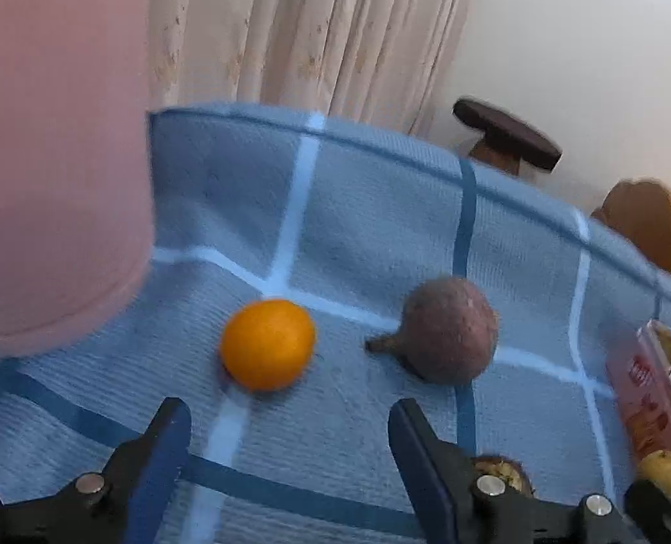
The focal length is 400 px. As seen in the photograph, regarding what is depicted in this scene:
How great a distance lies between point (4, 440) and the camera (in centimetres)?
9.8

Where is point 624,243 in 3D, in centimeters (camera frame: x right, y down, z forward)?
(25.2, -3.0, 27.5)

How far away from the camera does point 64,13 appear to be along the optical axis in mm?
77

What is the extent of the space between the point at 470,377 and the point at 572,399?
0.095m

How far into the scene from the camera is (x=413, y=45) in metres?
1.720

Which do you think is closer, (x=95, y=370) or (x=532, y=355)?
(x=95, y=370)

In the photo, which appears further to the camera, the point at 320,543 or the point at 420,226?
the point at 420,226

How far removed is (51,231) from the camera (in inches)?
4.51

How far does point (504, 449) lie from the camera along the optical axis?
16.6 centimetres

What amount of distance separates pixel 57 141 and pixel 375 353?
0.164 meters

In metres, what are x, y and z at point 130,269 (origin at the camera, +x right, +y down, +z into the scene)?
(-0.094, -0.002, 0.165)

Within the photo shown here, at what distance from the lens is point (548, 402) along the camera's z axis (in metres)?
0.196

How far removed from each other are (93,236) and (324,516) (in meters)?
0.137

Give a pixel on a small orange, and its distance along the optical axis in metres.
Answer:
[267, 344], 0.142 metres

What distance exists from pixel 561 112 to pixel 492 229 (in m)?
2.381

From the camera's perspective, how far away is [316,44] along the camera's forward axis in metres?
1.073

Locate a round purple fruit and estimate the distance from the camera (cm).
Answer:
(447,330), 16.1 cm

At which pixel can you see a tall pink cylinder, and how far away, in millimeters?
(6,118), 81 millimeters

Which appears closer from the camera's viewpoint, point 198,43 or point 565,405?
point 565,405

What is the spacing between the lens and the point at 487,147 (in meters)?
1.875
